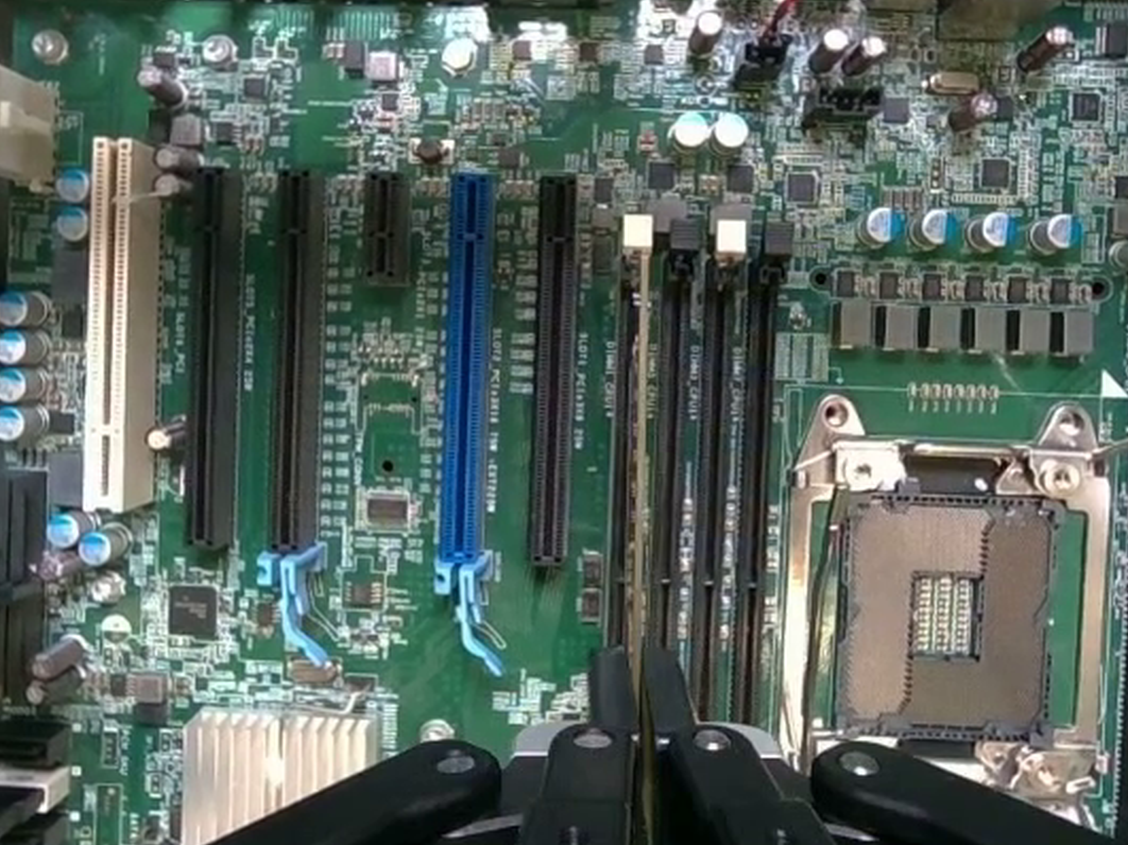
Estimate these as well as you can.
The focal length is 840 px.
(1) The empty cpu socket width? Roughly is fine. Say it as you would aloud.
Solution: five centimetres
(2) What depth does the camera see the empty cpu socket at? Roughly is fine. Say it as you would aloud.
Solution: twenty centimetres
